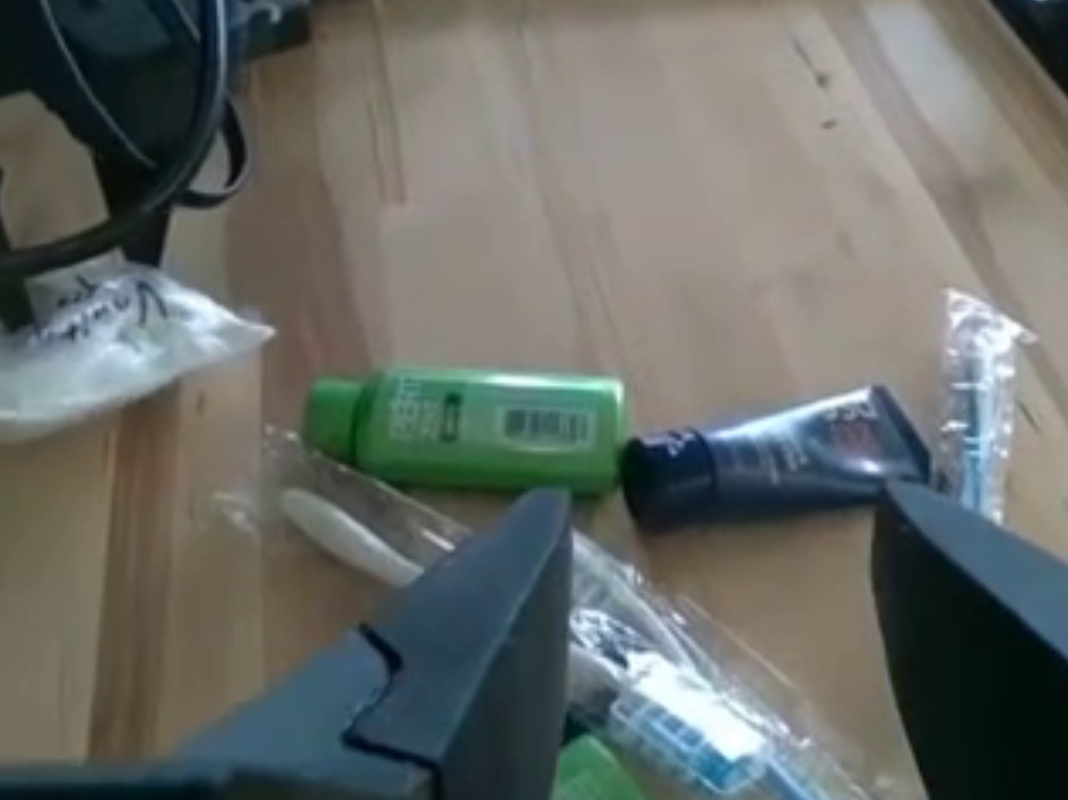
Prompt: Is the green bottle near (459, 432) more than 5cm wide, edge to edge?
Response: No

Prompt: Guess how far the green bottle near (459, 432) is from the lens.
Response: Somewhere near 32.7cm.

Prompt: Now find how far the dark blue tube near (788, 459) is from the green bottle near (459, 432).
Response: That's roughly 10.0cm.

